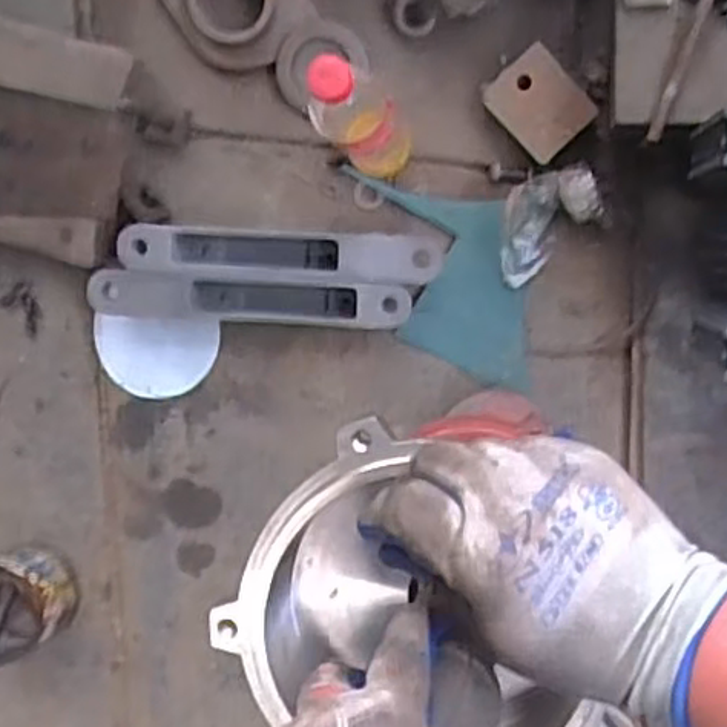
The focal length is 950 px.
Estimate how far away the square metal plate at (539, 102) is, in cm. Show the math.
Endpoints: (505, 66), (573, 139)
True size ~ 9.3 cm
Size in the image = sqrt((573 - 505)**2 + (139 - 66)**2) = 100 px
Distance from the camera = focal length * true size / size in the image = 950 * 9.3 / 100 = 88.3 cm
